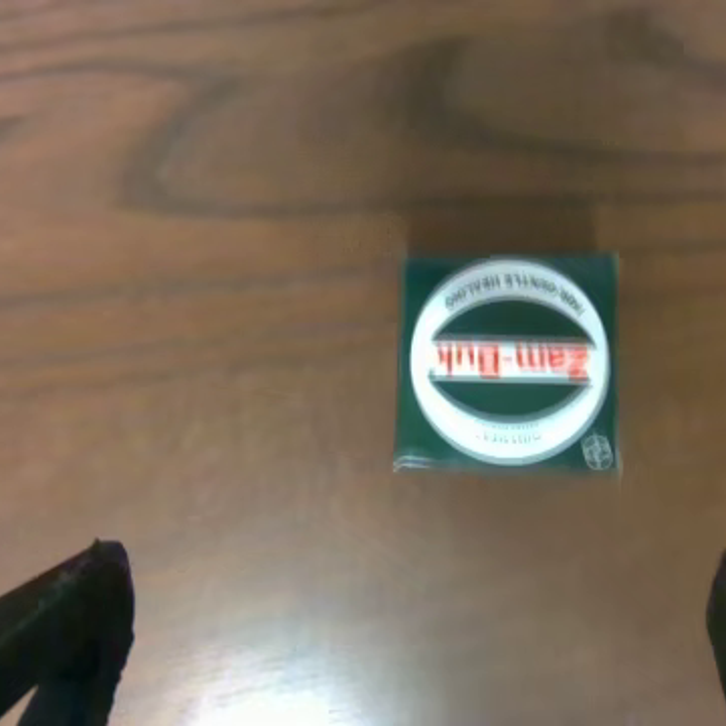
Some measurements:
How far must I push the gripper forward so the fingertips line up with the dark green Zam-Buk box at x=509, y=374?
98 millimeters
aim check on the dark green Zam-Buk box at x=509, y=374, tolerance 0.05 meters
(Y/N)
Y
